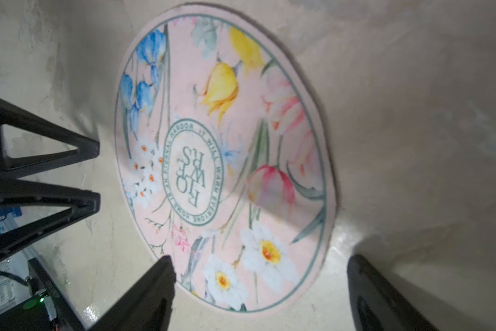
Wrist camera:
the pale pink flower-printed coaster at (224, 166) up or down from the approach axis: up
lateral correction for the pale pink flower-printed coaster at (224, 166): left
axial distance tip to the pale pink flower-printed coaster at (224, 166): 1.9 inches
